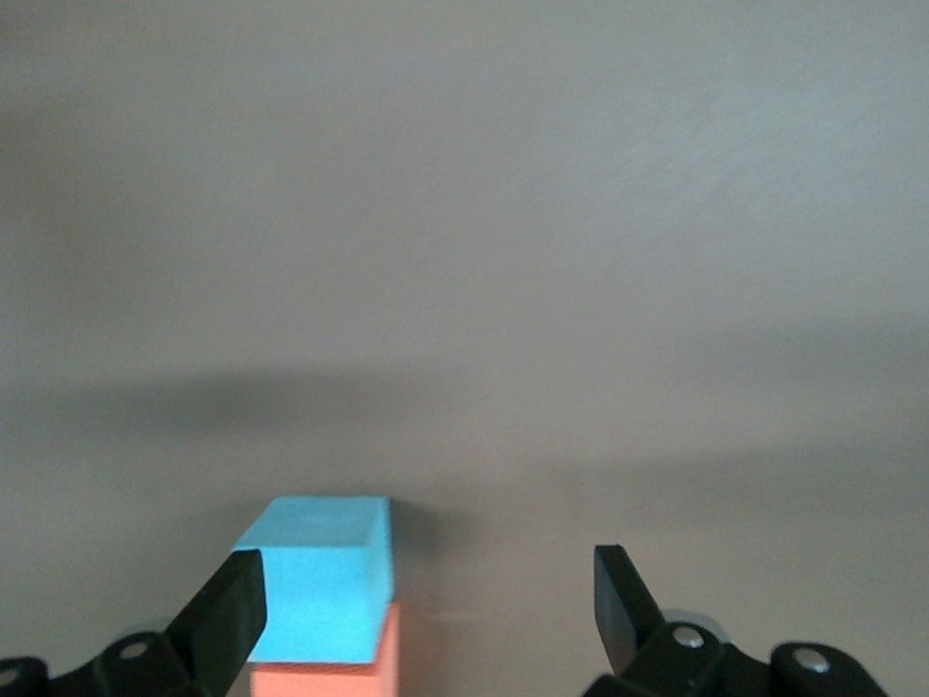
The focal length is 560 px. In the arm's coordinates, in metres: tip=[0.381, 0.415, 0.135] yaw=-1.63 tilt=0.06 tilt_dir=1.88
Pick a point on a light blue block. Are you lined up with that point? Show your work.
Light blue block: pixel (324, 545)
Going straight down, the gripper lands at: (459, 427)
Gap right in the picture: about -0.057 m
Gap up in the picture: about -0.037 m
Picture right, in the arm's axes = (cos(yaw), sin(yaw)) = (cos(-1.63), sin(-1.63)) = (-0.059, -0.998)
Picture up, in the arm's axes = (-sin(yaw), cos(yaw)) = (0.998, -0.059)
Move = gap right * picture right + gap up * picture up = -0.057 * (-0.059, -0.998) + (-0.037) * (0.998, -0.059) = (-0.034, 0.059) m
Goal = tip + move = (0.381, 0.415) + (-0.034, 0.059) = (0.347, 0.474) m
Length of the move = sqrt((-0.034)^2 + 0.059^2) = 0.068 m
Lined up (within 0.02 m)? 0.068 >= 0.02, so no
